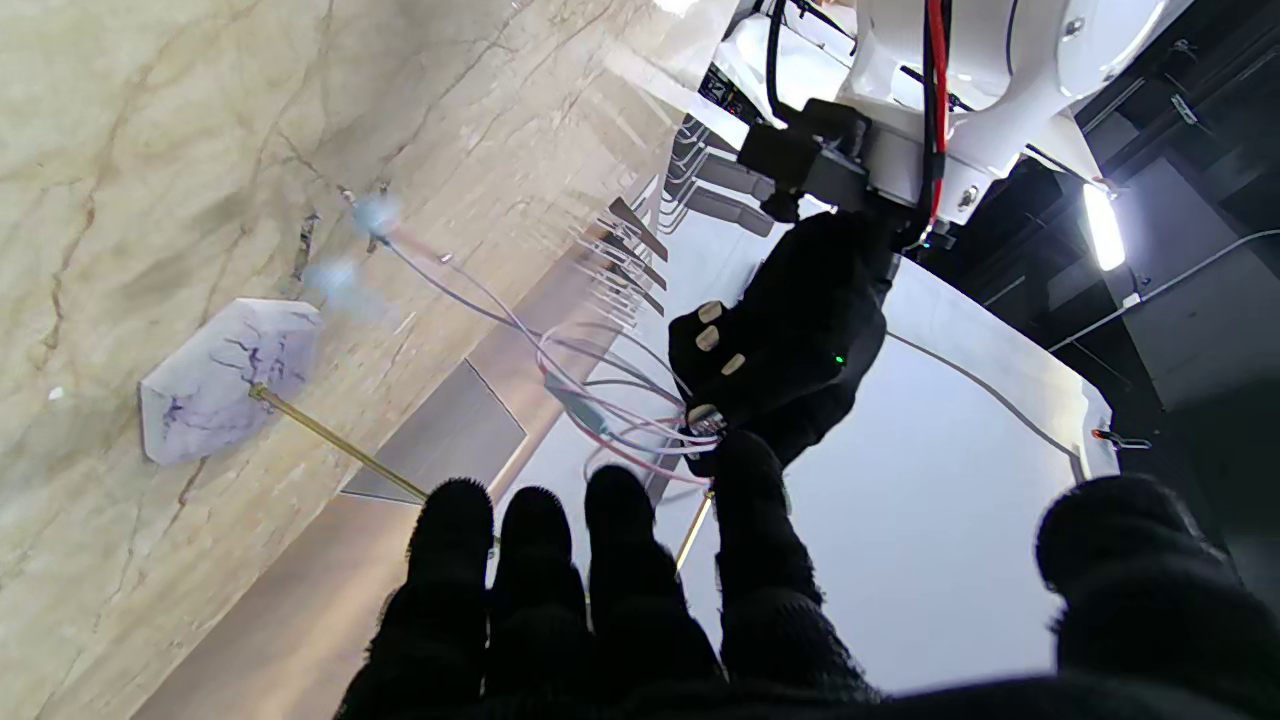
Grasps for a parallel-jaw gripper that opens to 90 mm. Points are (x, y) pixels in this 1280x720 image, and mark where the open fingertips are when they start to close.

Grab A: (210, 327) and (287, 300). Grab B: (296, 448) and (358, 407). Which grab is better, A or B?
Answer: B

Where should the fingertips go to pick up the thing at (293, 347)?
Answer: [[304, 452], [340, 410]]

